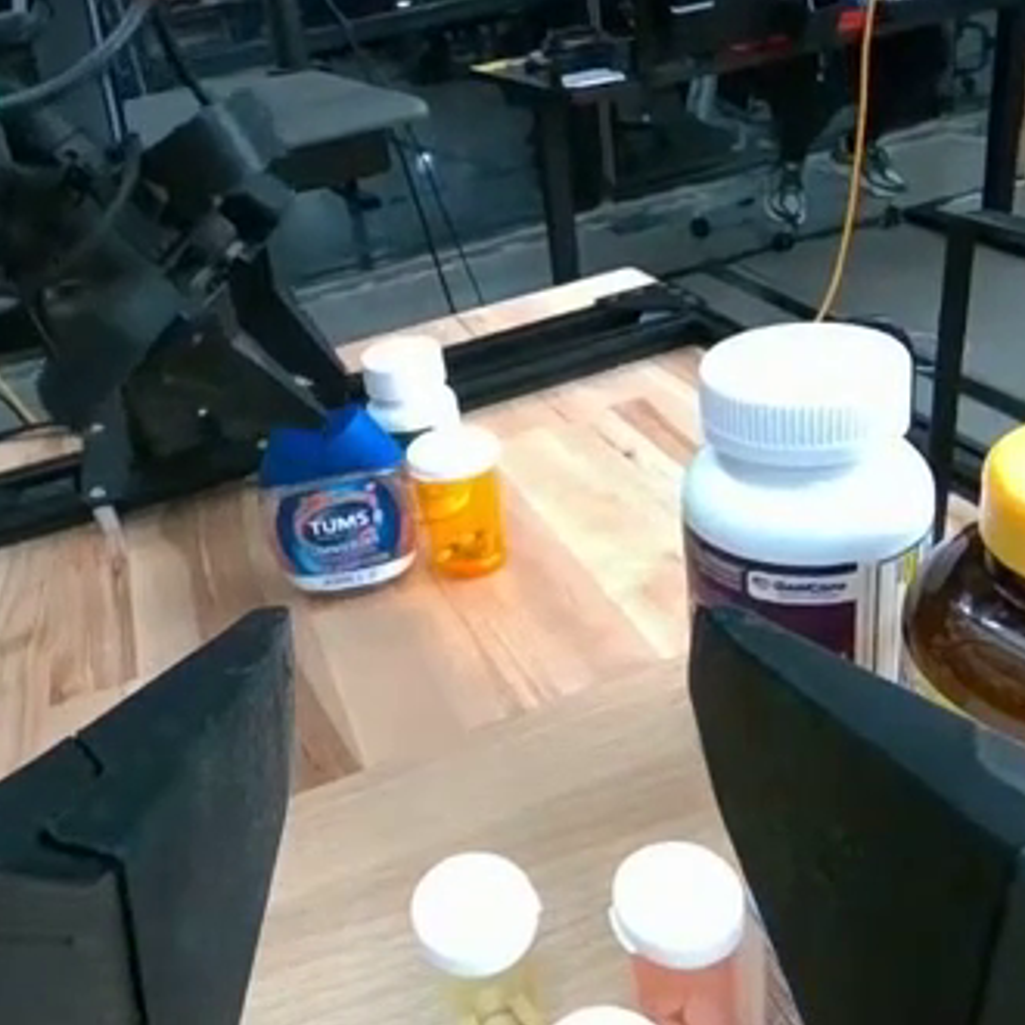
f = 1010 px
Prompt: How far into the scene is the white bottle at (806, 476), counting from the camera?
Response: 9.6 inches

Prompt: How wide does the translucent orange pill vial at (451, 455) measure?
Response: 1.6 inches

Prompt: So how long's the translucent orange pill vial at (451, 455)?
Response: 2.9 inches

